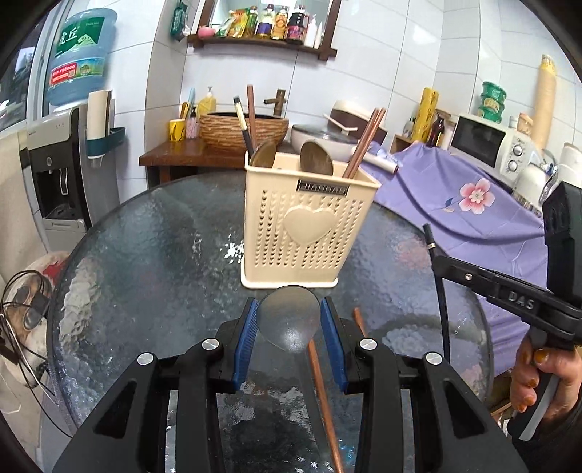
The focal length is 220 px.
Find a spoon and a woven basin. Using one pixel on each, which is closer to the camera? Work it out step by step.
Spoon: at (314, 158), depth ≈ 23.8 cm
Woven basin: at (219, 127), depth ≈ 70.4 cm
Depths: 23.8 < 70.4
Closer to the camera: spoon
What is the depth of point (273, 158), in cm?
23.1
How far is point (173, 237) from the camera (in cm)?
33.6
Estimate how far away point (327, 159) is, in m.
0.24
